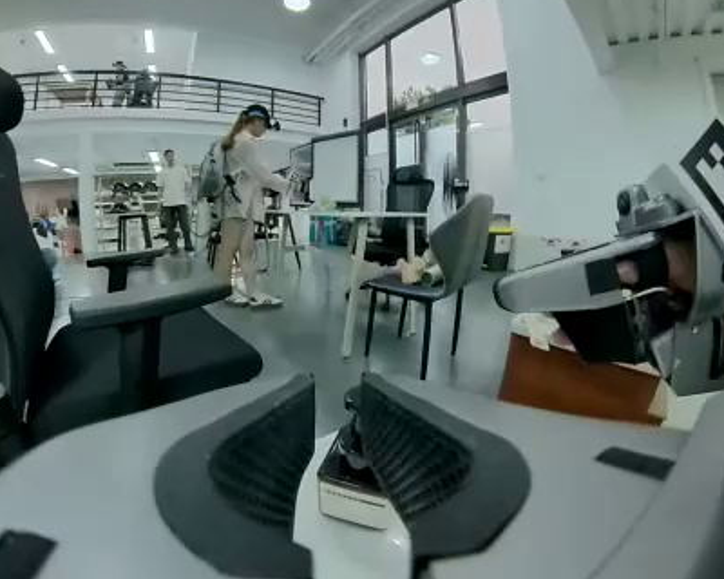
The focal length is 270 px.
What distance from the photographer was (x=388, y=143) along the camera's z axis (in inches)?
190.33

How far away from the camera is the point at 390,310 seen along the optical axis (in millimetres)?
2113

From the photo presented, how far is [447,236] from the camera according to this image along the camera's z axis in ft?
3.215

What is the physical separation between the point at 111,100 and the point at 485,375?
687.0 centimetres

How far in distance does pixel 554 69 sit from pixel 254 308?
4.084 metres

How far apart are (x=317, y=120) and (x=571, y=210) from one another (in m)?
5.417

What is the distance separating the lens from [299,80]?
4993mm

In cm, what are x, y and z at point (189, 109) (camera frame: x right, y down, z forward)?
(-319.8, -326.9, 377.0)

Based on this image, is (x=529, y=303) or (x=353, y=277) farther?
(x=353, y=277)

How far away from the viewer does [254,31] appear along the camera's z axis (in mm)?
3907

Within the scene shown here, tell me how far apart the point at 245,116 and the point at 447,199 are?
8.083 ft

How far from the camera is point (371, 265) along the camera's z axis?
1.577 m

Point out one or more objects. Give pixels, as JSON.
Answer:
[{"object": "bottle", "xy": [353, 473]}]

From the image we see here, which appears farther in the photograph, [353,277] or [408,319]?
[408,319]

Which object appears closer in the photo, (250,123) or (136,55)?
(250,123)

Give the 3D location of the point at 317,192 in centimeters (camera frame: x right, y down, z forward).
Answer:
(-26.6, -58.6, 157.2)

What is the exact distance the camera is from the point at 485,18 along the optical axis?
9.044 ft

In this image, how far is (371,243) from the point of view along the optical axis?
231.3cm
